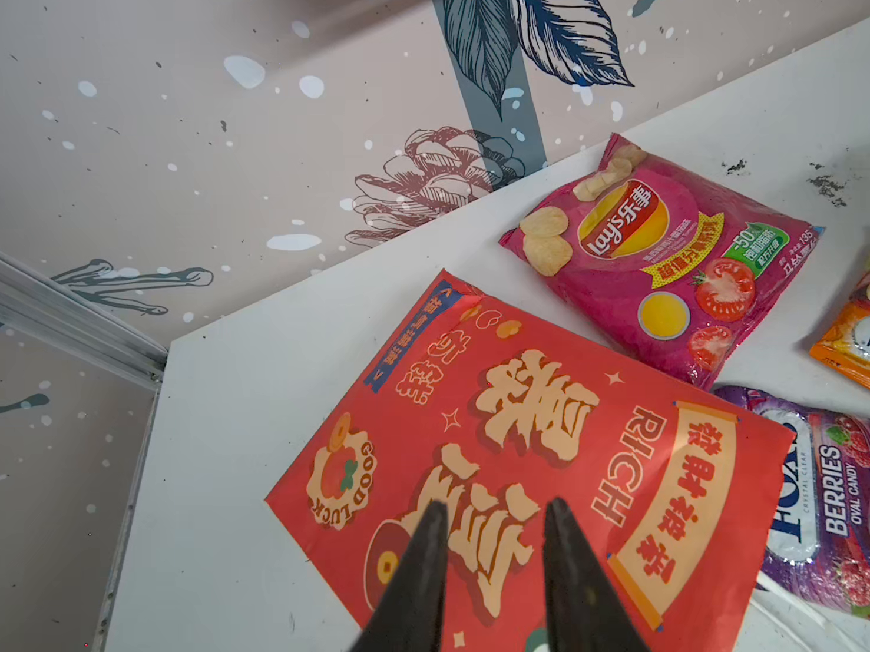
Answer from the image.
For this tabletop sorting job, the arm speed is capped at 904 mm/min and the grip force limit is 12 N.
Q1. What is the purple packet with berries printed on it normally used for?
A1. It is used to hold fruit-flavoured candy for eating.

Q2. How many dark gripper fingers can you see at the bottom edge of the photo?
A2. Two dark gripper fingers are visible.

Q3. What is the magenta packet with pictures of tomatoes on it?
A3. A bag of Lay's potato chips

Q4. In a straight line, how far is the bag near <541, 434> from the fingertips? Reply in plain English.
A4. The straight-line distance between the gripper tips and the bag near <541, 434> is 140 mm.

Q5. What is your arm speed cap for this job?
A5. 904 mm/min

